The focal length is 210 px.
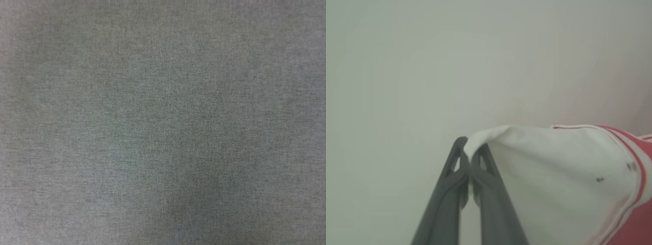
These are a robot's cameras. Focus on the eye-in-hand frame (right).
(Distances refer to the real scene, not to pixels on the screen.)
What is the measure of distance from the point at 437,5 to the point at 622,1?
0.813 feet

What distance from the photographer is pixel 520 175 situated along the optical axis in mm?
127

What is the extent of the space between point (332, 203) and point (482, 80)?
0.249 m

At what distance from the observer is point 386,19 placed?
252mm

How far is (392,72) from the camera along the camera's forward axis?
0.834 ft

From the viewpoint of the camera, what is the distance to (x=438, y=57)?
26.7 centimetres

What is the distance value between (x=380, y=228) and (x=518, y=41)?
1.037 feet

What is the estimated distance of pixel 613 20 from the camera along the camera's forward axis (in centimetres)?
30.3

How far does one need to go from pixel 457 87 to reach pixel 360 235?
9.74 inches

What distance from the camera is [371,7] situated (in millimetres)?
244

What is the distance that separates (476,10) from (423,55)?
89 millimetres

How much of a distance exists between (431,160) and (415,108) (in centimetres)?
7.0

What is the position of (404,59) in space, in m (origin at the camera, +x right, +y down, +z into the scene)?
(-0.104, -0.077, 0.259)

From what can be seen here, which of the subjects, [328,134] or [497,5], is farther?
[497,5]

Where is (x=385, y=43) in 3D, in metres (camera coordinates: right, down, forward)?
(-0.126, -0.096, 0.256)

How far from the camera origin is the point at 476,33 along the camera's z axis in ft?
0.893

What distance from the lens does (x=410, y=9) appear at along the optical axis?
0.260 m

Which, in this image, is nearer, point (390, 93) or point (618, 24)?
point (390, 93)

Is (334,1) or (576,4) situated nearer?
(334,1)

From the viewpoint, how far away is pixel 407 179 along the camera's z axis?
278 millimetres

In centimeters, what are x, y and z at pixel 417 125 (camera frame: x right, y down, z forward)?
(-9.1, 0.4, 26.7)
